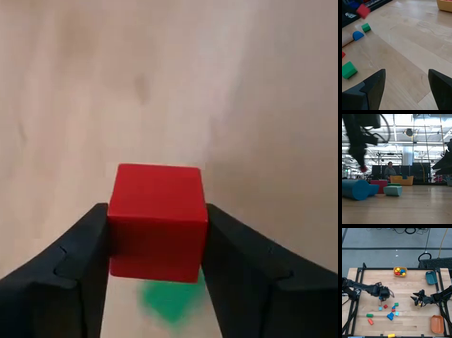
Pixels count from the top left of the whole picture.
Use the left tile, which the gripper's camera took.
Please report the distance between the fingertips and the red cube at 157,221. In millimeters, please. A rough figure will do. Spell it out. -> twenty millimetres
